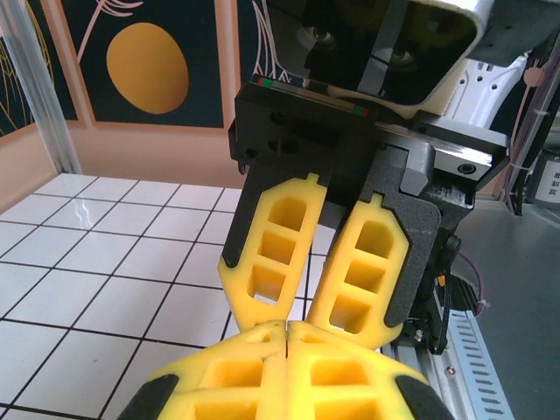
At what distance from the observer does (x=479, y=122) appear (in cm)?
38.9

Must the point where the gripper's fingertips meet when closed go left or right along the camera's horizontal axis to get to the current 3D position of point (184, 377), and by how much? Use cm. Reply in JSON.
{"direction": "left", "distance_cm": 1.9}

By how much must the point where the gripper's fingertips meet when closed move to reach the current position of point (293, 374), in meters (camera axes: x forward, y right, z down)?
(-0.029, 0.001, -0.004)

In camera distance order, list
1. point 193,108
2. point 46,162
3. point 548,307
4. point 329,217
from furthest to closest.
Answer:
point 46,162 → point 193,108 → point 548,307 → point 329,217

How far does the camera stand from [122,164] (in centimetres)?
84.4

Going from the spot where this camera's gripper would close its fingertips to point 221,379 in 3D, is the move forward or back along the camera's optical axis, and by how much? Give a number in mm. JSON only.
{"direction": "back", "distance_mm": 20}

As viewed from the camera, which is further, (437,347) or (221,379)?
(437,347)

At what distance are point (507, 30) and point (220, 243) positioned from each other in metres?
0.56

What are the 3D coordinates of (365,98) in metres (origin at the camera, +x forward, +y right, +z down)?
(0.128, 0.032, -0.042)

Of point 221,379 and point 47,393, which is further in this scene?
point 47,393

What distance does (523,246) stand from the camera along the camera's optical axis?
60.0 centimetres

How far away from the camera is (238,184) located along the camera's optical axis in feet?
2.71

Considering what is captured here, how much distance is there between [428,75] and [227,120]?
0.70m

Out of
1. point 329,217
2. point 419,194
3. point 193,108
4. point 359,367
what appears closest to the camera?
point 359,367

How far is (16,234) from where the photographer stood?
0.61 metres

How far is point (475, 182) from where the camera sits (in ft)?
0.43

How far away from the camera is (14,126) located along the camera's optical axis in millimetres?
726

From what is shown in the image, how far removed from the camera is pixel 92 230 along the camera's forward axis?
2.050 ft

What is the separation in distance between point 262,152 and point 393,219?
0.196ft

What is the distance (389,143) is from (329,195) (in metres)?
0.04

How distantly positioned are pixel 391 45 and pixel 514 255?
2.089 ft

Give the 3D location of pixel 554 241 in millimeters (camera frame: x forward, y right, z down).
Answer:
(615, 496, 52)

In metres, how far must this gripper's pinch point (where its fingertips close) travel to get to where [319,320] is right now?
0.01

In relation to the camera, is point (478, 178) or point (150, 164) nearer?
point (478, 178)

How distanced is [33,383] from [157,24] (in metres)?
0.62

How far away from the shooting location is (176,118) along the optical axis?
30.14 inches

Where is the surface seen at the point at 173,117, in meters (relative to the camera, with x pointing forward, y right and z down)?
(0.765, -0.232, -0.209)
